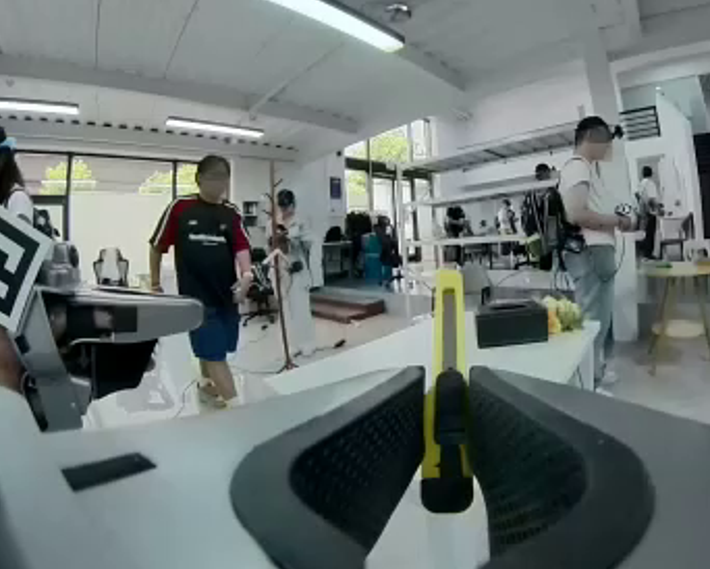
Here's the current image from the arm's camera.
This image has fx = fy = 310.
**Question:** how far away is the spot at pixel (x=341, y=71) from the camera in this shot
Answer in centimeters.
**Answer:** It's about 288.8 centimeters away.

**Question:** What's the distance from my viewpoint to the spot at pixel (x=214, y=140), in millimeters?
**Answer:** 4956 millimeters, roughly.

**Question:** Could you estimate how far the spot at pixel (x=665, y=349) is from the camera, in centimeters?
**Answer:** It's 167.5 centimeters away.

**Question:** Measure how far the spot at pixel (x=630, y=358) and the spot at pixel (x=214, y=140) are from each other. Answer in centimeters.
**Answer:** Roughly 617.9 centimeters.

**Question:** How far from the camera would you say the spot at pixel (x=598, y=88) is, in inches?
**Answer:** Looks like 68.4 inches.

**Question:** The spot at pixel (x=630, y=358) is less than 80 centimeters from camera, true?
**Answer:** no

